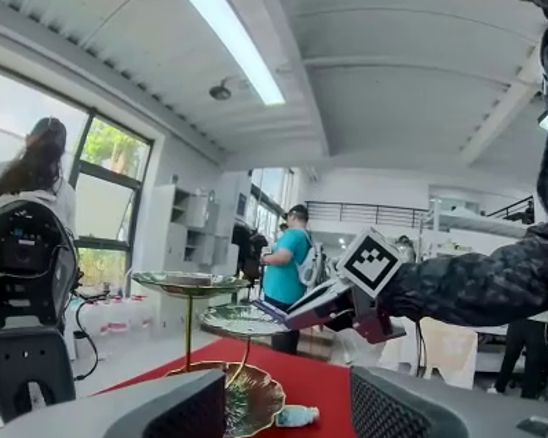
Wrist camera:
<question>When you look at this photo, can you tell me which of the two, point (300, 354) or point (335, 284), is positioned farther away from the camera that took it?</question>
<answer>Point (300, 354).</answer>
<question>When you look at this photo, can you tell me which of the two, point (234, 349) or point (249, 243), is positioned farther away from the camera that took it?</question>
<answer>Point (249, 243).</answer>
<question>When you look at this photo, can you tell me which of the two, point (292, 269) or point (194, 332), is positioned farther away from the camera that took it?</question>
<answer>Point (194, 332).</answer>
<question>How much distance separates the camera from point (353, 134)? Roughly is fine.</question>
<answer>2.7 meters.</answer>
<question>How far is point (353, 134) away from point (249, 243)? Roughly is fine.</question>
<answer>2.5 meters.</answer>
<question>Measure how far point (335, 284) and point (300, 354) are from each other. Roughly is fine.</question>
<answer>2.2 meters.</answer>
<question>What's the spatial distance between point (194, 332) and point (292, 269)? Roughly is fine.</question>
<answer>1.8 meters.</answer>
